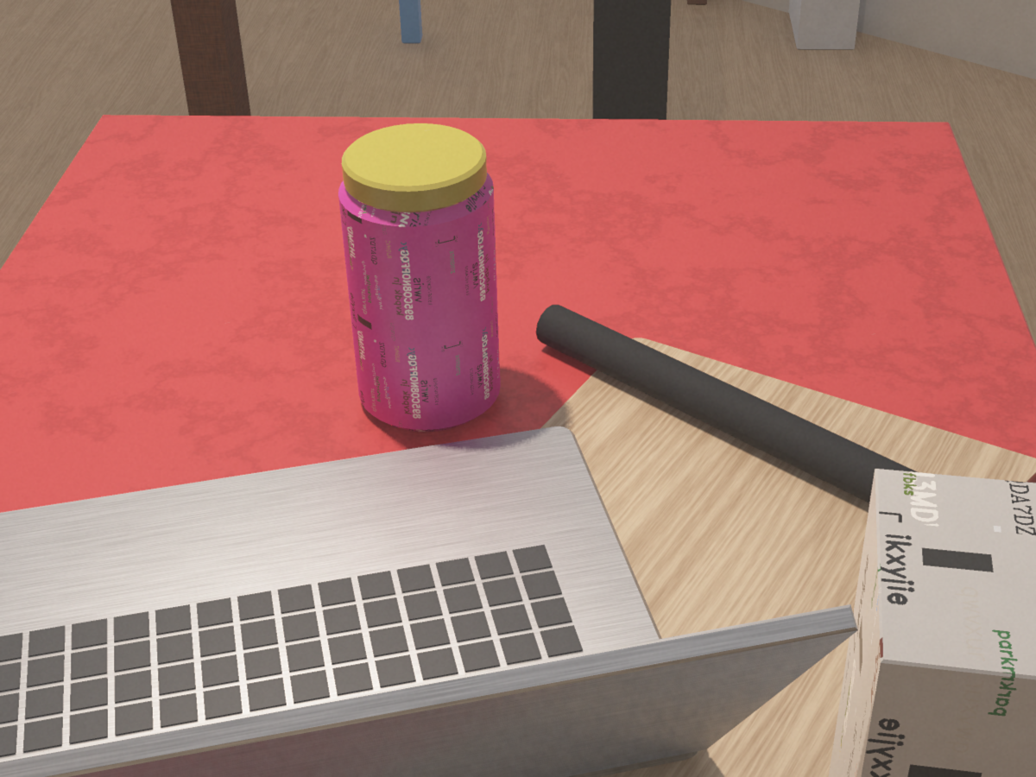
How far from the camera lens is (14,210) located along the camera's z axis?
3.010 metres

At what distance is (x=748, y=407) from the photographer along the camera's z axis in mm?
799

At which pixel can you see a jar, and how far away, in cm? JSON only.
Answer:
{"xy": [421, 274], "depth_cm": 76.3}

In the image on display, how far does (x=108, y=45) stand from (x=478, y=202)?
3180 millimetres

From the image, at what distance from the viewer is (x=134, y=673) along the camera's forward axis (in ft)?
2.186

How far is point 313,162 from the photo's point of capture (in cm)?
109.6

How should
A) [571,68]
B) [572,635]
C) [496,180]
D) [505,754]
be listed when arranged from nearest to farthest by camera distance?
1. [505,754]
2. [572,635]
3. [496,180]
4. [571,68]

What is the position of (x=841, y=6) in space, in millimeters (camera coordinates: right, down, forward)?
(757, -894, 3505)

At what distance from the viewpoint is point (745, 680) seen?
486 mm

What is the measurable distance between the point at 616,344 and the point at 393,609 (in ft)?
0.755

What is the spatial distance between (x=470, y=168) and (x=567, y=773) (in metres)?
0.305

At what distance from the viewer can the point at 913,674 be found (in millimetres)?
445

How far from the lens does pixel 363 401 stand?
0.837m

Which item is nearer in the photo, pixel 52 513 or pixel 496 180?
pixel 52 513

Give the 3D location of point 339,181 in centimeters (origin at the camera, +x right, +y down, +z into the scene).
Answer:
(-12.7, -14.8, 107.1)

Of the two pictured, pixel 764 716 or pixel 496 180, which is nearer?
pixel 764 716

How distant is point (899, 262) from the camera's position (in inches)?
37.98

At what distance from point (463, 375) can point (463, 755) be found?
323mm
